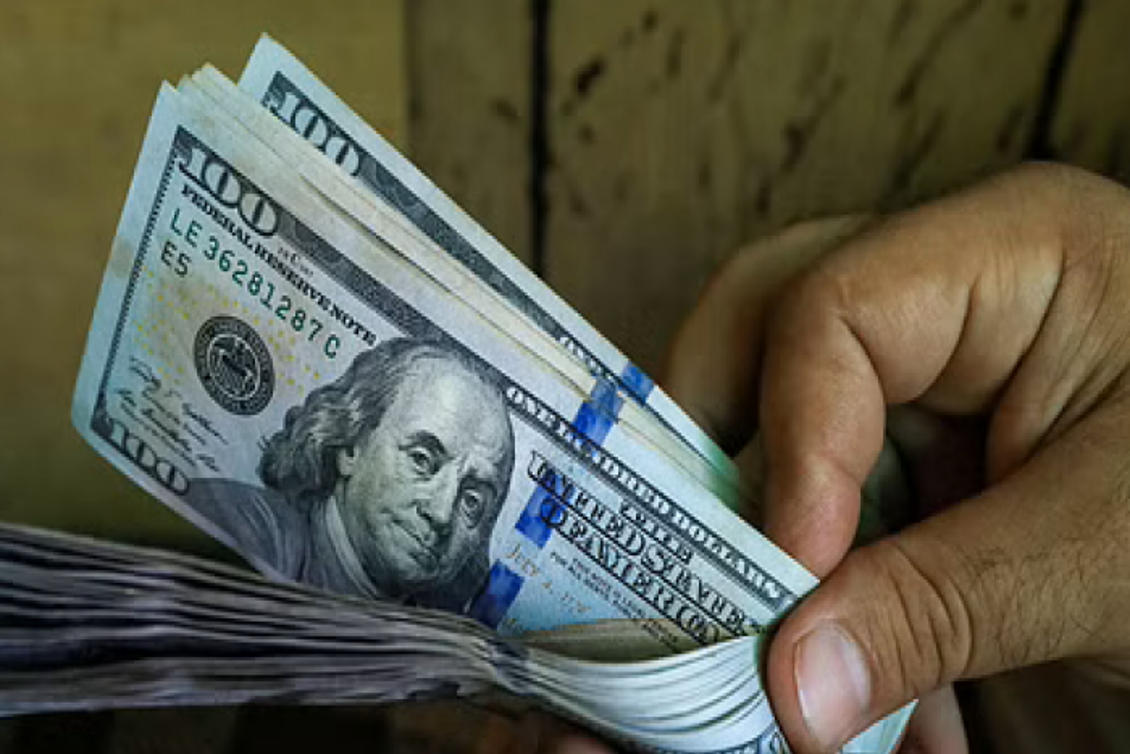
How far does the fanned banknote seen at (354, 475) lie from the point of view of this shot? 348 millimetres.
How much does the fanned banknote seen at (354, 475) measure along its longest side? 150 millimetres.
